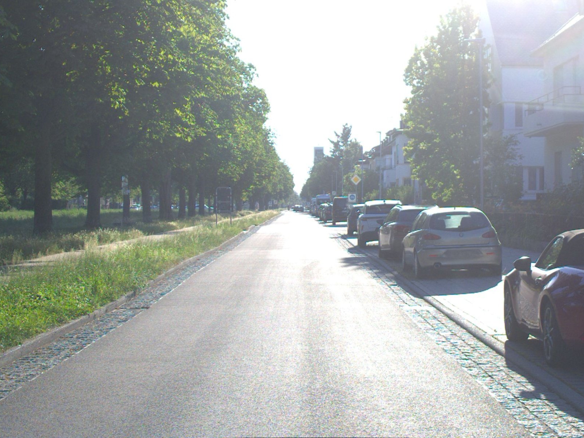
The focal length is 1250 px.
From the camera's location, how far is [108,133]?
5257 centimetres

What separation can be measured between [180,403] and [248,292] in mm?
11604

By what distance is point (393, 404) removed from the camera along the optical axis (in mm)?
9482

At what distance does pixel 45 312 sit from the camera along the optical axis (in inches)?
634

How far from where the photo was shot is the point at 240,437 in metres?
8.25

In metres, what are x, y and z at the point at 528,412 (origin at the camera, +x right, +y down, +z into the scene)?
(1.75, 1.42, 9.22)

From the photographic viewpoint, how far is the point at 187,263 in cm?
2888

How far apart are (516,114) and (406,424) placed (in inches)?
1941

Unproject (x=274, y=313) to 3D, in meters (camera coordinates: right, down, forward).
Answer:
(-0.24, 1.30, 17.35)

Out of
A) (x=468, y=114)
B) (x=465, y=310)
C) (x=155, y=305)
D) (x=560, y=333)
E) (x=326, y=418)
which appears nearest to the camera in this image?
(x=326, y=418)

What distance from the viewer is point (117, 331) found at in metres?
15.5

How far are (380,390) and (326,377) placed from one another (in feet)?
2.68

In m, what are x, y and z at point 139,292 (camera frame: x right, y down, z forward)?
(-2.52, 1.22, 20.84)

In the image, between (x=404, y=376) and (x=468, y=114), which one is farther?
(x=468, y=114)

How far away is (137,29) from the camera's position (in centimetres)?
2941

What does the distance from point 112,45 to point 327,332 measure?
54.0 feet

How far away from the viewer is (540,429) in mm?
8565

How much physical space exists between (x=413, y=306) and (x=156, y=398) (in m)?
9.33

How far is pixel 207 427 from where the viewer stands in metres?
8.47

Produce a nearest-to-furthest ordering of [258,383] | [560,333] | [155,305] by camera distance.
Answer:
[258,383], [560,333], [155,305]

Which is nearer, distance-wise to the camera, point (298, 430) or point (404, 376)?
point (298, 430)

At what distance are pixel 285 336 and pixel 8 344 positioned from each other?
315 cm

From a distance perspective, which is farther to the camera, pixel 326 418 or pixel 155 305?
pixel 155 305
